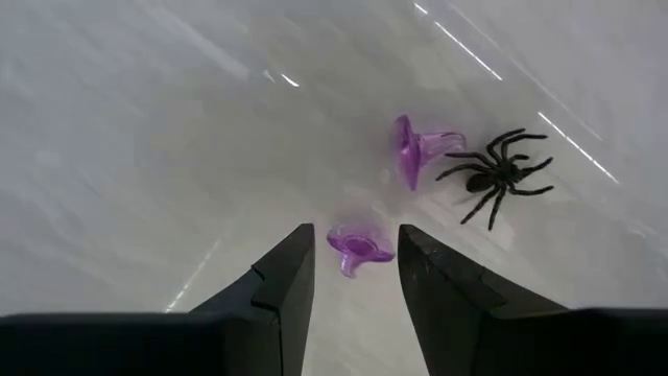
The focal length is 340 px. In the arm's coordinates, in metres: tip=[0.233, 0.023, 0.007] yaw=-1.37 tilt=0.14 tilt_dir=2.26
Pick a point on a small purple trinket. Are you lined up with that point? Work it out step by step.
Small purple trinket: pixel (358, 239)
Where the gripper would land: (365, 224)
Error right in the image ≈ -0.002 m
Error up in the image ≈ -0.006 m
Image right, in the arm's axes = (cos(yaw), sin(yaw)) = (cos(-1.37), sin(-1.37)) = (0.199, -0.980)
Image up, in the arm's axes = (-sin(yaw), cos(yaw)) = (0.980, 0.199)
Move = error right × image right + error up × image up = -0.002 × (0.199, -0.980) + (-0.006) × (0.980, 0.199) = (-0.006, 0.001) m
Target = tip + move = (0.233, 0.023) + (-0.006, 0.001) = (0.227, 0.024) m
Distance to move = √((-0.006)² + 0.001²) = 0.006 m
Lined up (within 0.02 m)? 0.006 < 0.02, so yes
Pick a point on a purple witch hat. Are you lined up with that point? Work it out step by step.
Purple witch hat: pixel (421, 146)
Where the gripper would land: (365, 224)
Error right in the image ≈ 0.015 m
Error up in the image ≈ 0.030 m
Image right, in the arm's axes = (cos(yaw), sin(yaw)) = (cos(-1.37), sin(-1.37)) = (0.199, -0.980)
Image up, in the arm's axes = (-sin(yaw), cos(yaw)) = (0.980, 0.199)
Move = error right × image right + error up × image up = 0.015 × (0.199, -0.980) + 0.030 × (0.980, 0.199) = (0.032, -0.009) m
Target = tip + move = (0.233, 0.023) + (0.032, -0.009) = (0.265, 0.014) m
Distance to move = √(0.032² + (-0.009)²) = 0.033 m
Lined up (within 0.02 m)? 0.033 ≥ 0.02, so no
